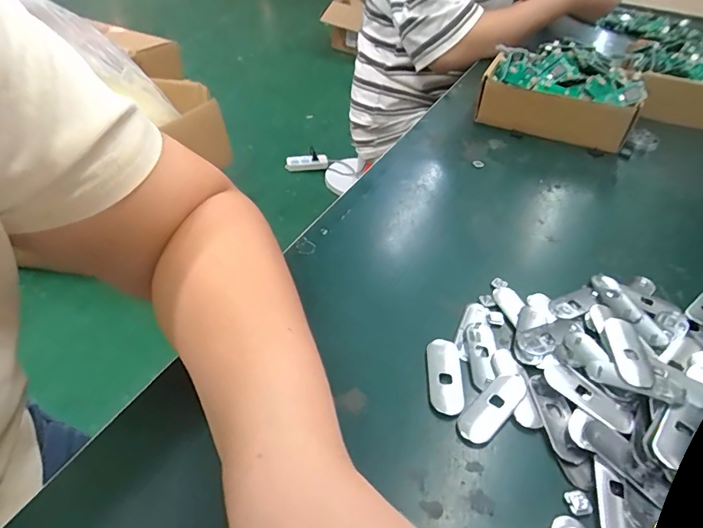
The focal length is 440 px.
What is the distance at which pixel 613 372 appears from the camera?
10.01 inches

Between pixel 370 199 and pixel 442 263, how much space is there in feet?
0.294

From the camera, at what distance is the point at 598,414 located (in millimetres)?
240

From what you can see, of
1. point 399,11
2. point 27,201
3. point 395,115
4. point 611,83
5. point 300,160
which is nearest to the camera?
point 27,201

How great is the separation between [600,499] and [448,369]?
9.5cm

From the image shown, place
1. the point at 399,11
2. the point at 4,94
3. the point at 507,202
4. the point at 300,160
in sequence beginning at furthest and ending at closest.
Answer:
the point at 300,160, the point at 399,11, the point at 507,202, the point at 4,94

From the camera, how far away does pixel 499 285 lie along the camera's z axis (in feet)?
1.061

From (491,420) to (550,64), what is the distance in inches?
17.01

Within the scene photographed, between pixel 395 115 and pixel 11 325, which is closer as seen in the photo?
pixel 11 325

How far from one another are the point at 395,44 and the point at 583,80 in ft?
1.411

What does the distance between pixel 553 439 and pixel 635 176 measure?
35.7 centimetres

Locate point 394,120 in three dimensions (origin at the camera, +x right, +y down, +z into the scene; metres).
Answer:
(0.085, -0.283, 0.880)

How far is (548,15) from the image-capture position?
2.564ft

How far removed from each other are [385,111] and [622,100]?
0.490 meters

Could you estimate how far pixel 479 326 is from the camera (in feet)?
0.953

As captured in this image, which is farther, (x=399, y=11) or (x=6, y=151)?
(x=399, y=11)

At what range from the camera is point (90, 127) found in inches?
7.88

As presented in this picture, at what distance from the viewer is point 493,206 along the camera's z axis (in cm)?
40.4

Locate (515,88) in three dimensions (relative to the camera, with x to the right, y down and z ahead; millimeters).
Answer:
(183, -195, 495)

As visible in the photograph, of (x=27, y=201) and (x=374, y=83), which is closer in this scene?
(x=27, y=201)

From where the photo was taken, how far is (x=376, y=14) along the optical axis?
834mm

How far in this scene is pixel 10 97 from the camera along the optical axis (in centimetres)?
17.3

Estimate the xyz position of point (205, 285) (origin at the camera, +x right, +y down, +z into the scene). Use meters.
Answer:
(-0.071, 0.011, 0.217)
